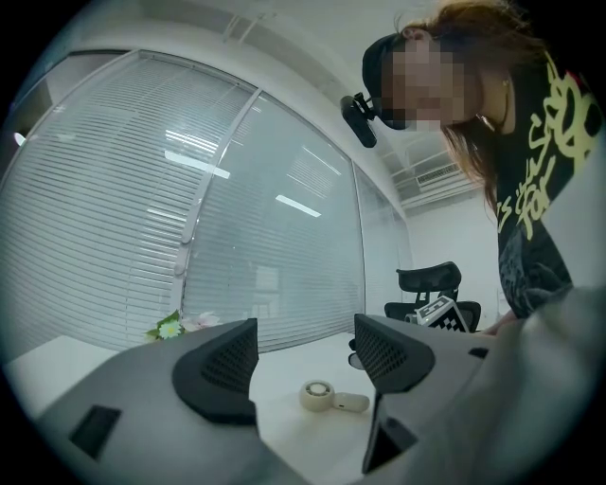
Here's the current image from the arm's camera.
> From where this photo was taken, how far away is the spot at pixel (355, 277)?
37 inches.
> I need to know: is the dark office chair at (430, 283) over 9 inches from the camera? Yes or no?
Yes.
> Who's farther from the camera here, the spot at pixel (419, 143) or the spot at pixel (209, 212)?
The spot at pixel (419, 143).
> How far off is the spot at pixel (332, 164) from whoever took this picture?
44 inches.
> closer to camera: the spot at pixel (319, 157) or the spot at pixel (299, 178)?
The spot at pixel (299, 178).
